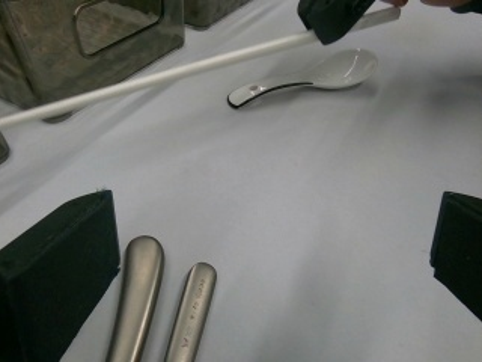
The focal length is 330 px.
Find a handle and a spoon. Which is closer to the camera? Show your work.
Handle: at (145, 252), depth ≈ 15.5 cm
Spoon: at (348, 68), depth ≈ 27.9 cm
Comparison: 15.5 < 27.9
Closer: handle
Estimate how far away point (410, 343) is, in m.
0.14
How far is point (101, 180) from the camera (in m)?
0.19
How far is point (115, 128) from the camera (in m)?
0.22
